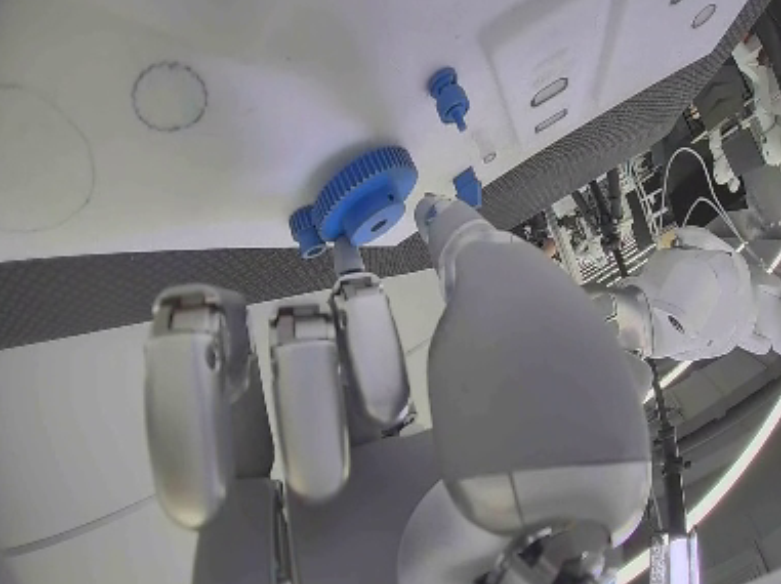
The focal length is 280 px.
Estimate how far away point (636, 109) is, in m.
0.253
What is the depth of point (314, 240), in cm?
16.1
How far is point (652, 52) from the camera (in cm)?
13.2
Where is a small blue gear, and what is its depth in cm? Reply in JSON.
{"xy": [370, 193], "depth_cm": 14.3}
